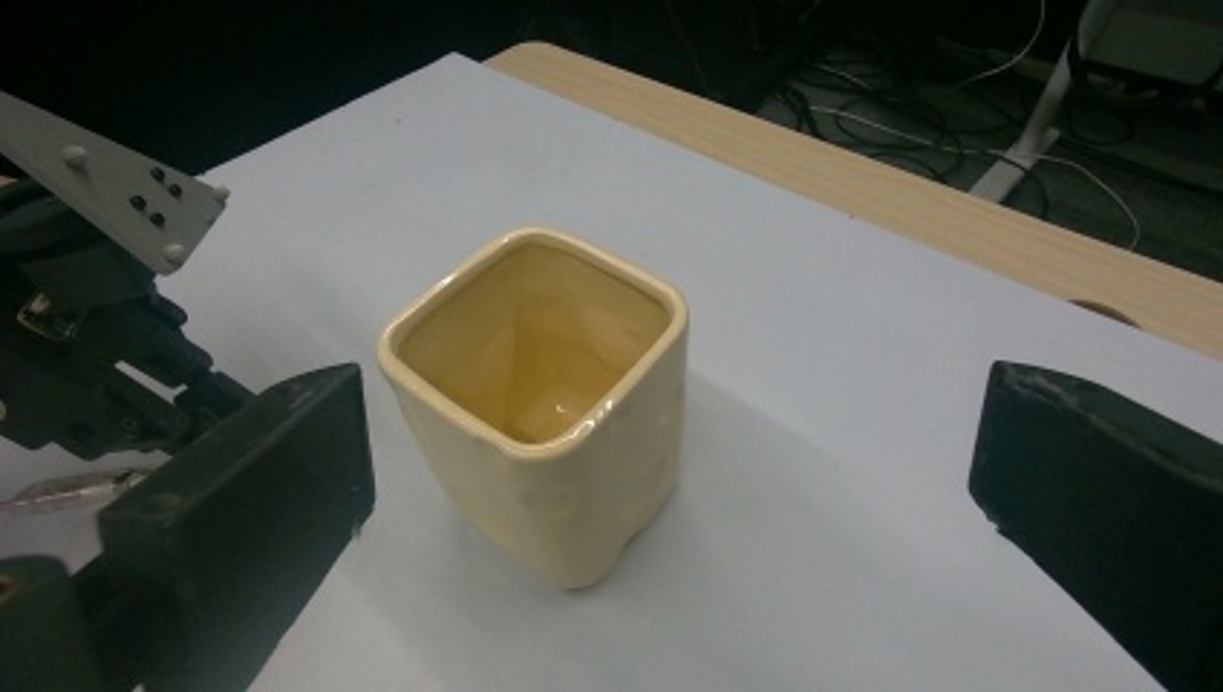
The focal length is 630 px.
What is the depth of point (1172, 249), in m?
1.289
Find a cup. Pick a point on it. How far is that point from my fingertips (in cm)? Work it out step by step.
Where the fingertips would meet: pixel (660, 381), depth ≈ 11.2 cm
Cup: pixel (532, 356), depth ≈ 26.9 cm
Ahead = object depth - fingertip depth = 26.9 - 11.2 = 15.7 cm
Right of the fingertips ≈ -4.2 cm
Down from the fingertips ≈ -0.2 cm
Straight-line distance = √(ahead² + right² + down²) = √(15.7² + (-4.2)² + (-0.2)²) = 16.3 cm
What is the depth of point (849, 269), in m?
0.365
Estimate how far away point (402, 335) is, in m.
0.203
